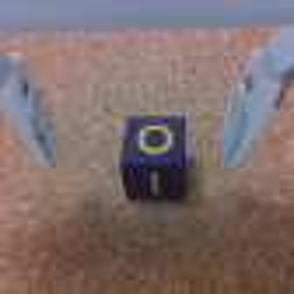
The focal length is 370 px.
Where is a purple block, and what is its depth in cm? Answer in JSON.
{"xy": [155, 159], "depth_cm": 18.5}
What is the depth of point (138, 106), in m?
0.265
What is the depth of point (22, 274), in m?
0.189
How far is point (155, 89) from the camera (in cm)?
27.6
